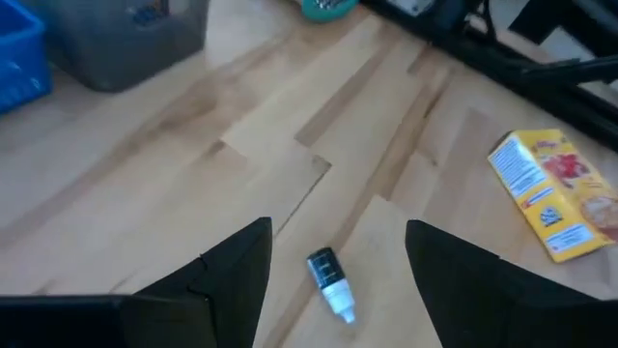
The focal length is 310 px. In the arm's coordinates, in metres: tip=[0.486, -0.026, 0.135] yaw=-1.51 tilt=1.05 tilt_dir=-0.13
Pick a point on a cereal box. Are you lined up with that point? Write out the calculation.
Cereal box: pixel (565, 197)
Going straight down, the gripper lands at: (270, 315)
Gap right in the image ≈ 0.234 m
Gap up in the image ≈ 0.097 m
Image right, in the arm's axes = (cos(yaw), sin(yaw)) = (cos(-1.51), sin(-1.51)) = (0.061, -0.998)
Image up, in the arm's axes = (-sin(yaw), cos(yaw)) = (0.998, 0.061)
Move = gap right × image right + gap up × image up = 0.234 × (0.061, -0.998) + 0.097 × (0.998, 0.061) = (0.111, -0.228) m
Goal = tip + move = (0.486, -0.026) + (0.111, -0.228) = (0.597, -0.254) m
Distance to move = √(0.111² + (-0.228)²) = 0.254 m
Lined up (within 0.02 m)? 0.254 ≥ 0.02, so no
